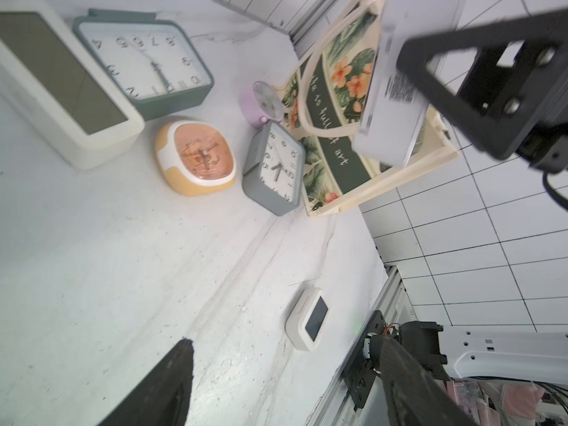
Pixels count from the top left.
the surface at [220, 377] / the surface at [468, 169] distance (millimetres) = 649
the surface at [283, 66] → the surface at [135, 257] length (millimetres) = 546
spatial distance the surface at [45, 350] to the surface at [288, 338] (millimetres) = 277
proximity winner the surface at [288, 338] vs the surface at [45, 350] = surface at [45, 350]
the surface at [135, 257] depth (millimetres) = 254
